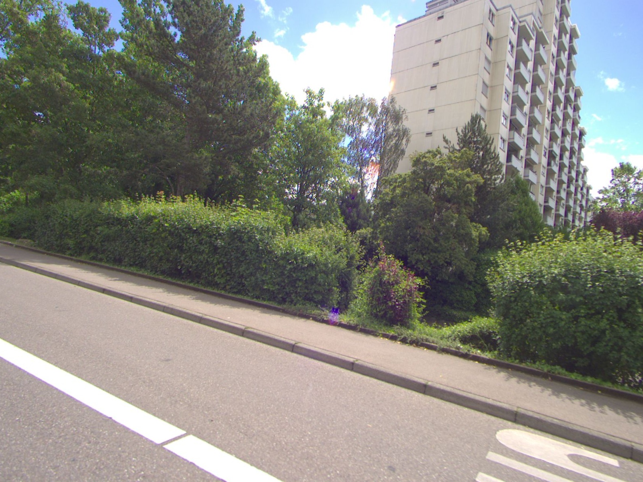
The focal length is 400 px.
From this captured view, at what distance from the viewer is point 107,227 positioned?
12.5 m

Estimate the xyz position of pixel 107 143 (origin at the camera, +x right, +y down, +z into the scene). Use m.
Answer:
(-7.97, -3.47, 15.26)

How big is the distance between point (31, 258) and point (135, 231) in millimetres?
3500

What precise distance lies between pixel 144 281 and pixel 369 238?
18.2 meters

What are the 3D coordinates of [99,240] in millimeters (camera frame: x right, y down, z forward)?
(-6921, -6, 12680)

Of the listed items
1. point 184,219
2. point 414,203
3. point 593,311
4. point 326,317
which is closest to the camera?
point 593,311

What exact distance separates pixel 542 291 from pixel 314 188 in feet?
63.2

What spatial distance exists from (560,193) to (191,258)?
66228 mm

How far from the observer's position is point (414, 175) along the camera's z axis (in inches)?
912

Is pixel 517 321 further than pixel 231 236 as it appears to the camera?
No

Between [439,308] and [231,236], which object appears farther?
[439,308]

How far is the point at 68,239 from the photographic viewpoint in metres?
13.6

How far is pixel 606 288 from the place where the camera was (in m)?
5.50

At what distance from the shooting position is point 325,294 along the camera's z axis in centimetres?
885

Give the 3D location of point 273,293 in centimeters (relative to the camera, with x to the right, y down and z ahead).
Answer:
(-110, 116, 915)

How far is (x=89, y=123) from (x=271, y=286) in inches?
451

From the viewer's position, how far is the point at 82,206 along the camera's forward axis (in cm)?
1379

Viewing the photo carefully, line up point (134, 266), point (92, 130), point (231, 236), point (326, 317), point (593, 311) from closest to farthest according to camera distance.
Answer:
point (593, 311) < point (326, 317) < point (231, 236) < point (134, 266) < point (92, 130)

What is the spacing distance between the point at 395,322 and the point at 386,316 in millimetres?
267

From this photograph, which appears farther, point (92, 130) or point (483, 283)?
point (483, 283)

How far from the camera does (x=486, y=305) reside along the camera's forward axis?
2317cm

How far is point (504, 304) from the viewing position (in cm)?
650

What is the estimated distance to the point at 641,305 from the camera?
17.4 feet
